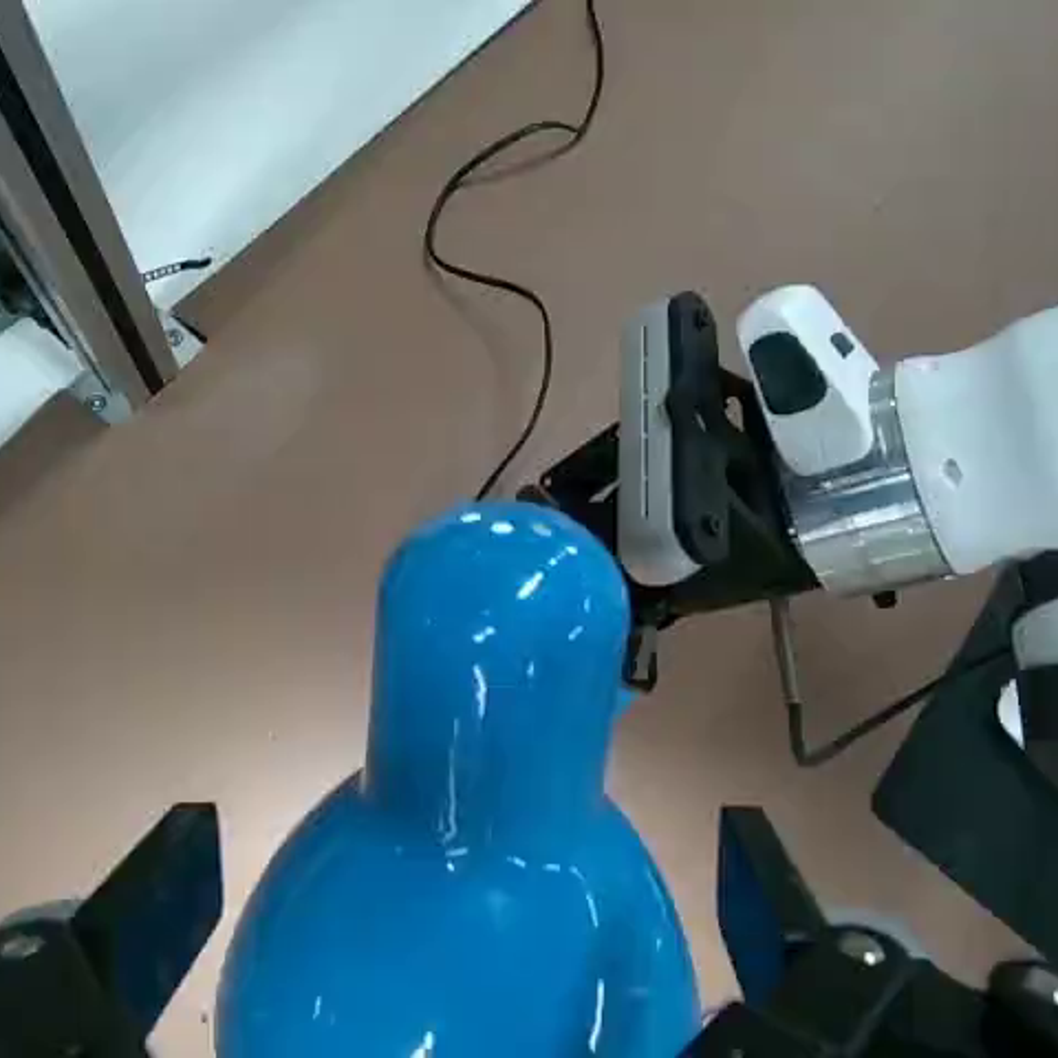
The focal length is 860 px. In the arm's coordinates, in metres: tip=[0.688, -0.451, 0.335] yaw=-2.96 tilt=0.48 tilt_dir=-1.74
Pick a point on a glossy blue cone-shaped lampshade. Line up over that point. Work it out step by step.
Glossy blue cone-shaped lampshade: pixel (472, 884)
Spot straight below the gripper: (467, 818)
Offset right in the image ≈ 0.002 m
Offset up in the image ≈ -0.013 m
Image right, in the arm's axes = (cos(yaw), sin(yaw)) = (cos(-2.96), sin(-2.96)) = (-0.984, -0.181)
Image up, in the arm's axes = (-sin(yaw), cos(yaw)) = (0.181, -0.984)
Move = offset right × image right + offset up × image up = 0.002 × (-0.984, -0.181) + (-0.013) × (0.181, -0.984) = (-0.004, 0.012) m
Target = tip + move = (0.688, -0.451) + (-0.004, 0.012) = (0.684, -0.439) m
Length of the move = √((-0.004)² + 0.012²) = 0.013 m
Lined up before moving (within 0.02 m)? 0.013 < 0.02, so yes
